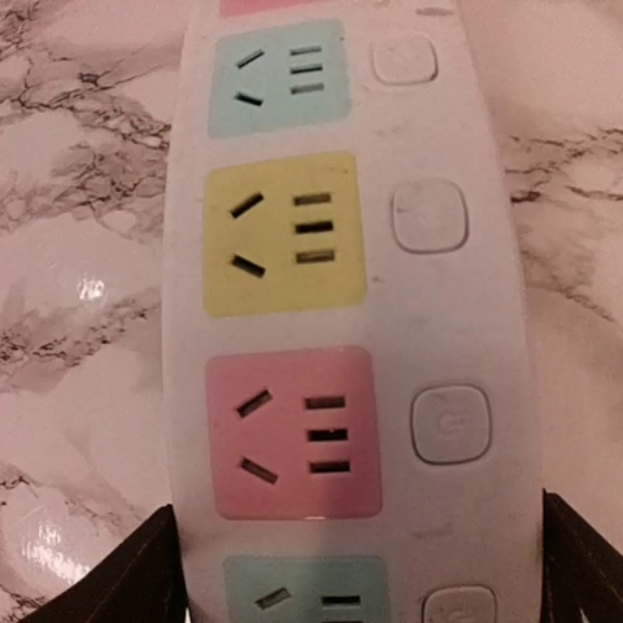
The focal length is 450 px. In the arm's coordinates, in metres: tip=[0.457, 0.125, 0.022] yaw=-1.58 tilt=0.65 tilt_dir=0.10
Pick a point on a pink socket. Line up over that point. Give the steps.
Pink socket: at (293, 432)
Going straight down, the gripper lands at: (351, 535)
Gap right in the picture: about -0.009 m
Gap up in the picture: about 0.026 m
Picture right, in the arm's axes = (cos(yaw), sin(yaw)) = (cos(-1.58), sin(-1.58)) = (-0.009, -1.000)
Picture up, in the arm's axes = (-sin(yaw), cos(yaw)) = (1.000, -0.009)
Move = gap right * picture right + gap up * picture up = -0.009 * (-0.009, -1.000) + 0.026 * (1.000, -0.009) = (0.026, 0.009) m
Goal = tip + move = (0.457, 0.125) + (0.026, 0.009) = (0.483, 0.134) m
Distance to move = sqrt(0.026^2 + 0.009^2) = 0.028 m
Lined up already (within 0.02 m)? 0.028 >= 0.02, so no
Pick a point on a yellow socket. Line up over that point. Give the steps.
Yellow socket: at (284, 234)
Going straight down, the gripper lands at: (351, 535)
Gap right in the picture: about -0.011 m
Gap up in the picture: about 0.064 m
Picture right, in the arm's axes = (cos(yaw), sin(yaw)) = (cos(-1.58), sin(-1.58)) = (-0.009, -1.000)
Picture up, in the arm's axes = (-sin(yaw), cos(yaw)) = (1.000, -0.009)
Move = gap right * picture right + gap up * picture up = -0.011 * (-0.009, -1.000) + 0.064 * (1.000, -0.009) = (0.064, 0.010) m
Goal = tip + move = (0.457, 0.125) + (0.064, 0.010) = (0.521, 0.135) m
Distance to move = sqrt(0.064^2 + 0.010^2) = 0.065 m
Lined up already (within 0.02 m)? 0.065 >= 0.02, so no
